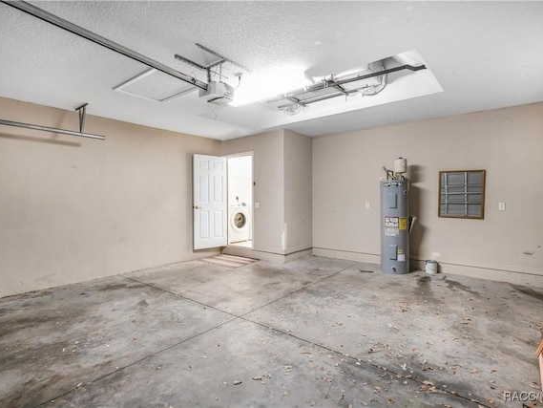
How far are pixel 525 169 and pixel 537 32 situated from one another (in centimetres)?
242

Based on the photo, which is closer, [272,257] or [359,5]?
[359,5]

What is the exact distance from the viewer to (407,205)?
4524mm

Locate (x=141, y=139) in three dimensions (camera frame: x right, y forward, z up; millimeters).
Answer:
(-2380, 4999, 1172)

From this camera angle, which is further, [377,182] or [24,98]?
[377,182]

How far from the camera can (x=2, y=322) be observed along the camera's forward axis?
9.27 ft

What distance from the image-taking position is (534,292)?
3.59 meters

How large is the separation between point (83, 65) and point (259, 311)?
317cm

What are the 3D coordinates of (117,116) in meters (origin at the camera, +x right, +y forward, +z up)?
(-2.51, 4.45, 1.44)

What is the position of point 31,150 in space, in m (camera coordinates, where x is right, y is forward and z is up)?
(-3.36, 3.80, 0.75)

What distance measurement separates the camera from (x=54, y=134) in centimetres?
401

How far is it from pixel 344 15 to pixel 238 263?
4.38 meters

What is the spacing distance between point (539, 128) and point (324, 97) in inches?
117

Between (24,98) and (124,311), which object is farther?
(24,98)

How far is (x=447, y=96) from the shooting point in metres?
3.59

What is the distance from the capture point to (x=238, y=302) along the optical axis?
11.0 feet

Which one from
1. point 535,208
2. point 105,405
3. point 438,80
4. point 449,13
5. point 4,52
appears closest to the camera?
point 105,405

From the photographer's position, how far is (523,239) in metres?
3.94

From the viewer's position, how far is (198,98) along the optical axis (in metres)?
3.75

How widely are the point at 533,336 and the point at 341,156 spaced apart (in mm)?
3932

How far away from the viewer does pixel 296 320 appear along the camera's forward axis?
2.82 m

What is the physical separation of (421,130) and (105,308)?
5376 millimetres

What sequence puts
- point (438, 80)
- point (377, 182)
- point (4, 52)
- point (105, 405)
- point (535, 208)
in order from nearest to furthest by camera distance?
1. point (105, 405)
2. point (4, 52)
3. point (438, 80)
4. point (535, 208)
5. point (377, 182)
